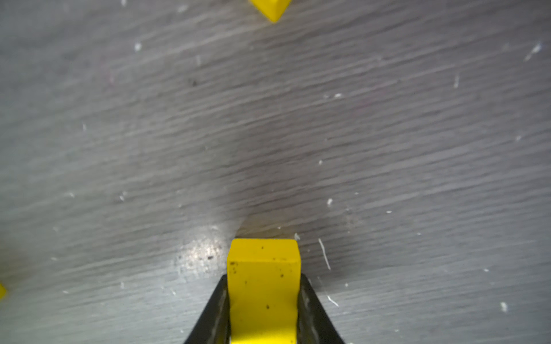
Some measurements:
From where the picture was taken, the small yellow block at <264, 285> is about 0.077 m away.
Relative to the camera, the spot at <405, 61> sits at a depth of 0.069 m.
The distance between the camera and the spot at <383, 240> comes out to 0.087 m.
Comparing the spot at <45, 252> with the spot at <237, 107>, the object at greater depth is the spot at <45, 252>.
